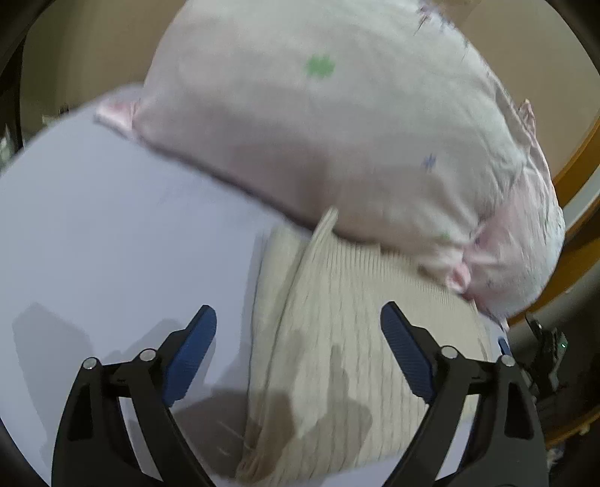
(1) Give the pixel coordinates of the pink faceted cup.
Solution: not in view
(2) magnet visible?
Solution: no
(3) Depth comparison between the cream knitted garment at (337, 337) and the surface at (116, 237): which is farther?
Solution: the cream knitted garment at (337, 337)
